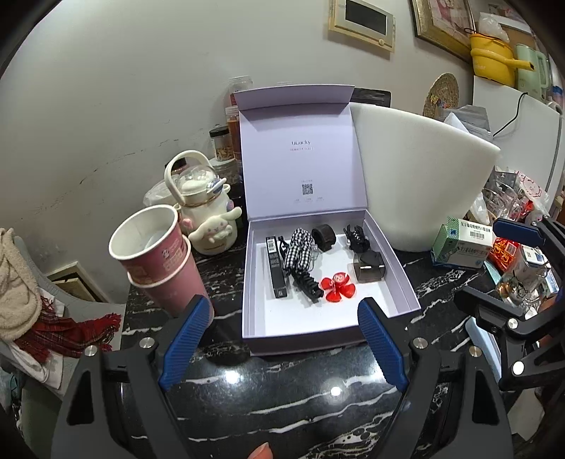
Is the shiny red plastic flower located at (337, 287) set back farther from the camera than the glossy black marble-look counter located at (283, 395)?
Yes

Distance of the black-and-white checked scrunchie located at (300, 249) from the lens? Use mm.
Roughly 332 millimeters

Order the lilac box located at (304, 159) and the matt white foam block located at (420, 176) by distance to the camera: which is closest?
The matt white foam block

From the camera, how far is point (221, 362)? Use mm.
Roughly 252 millimeters

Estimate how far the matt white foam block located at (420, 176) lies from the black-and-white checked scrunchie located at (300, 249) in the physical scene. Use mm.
Roughly 232 millimeters

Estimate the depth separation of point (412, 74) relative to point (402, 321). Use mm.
Roughly 255 millimeters

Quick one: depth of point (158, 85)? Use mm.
Roughly 376 millimeters

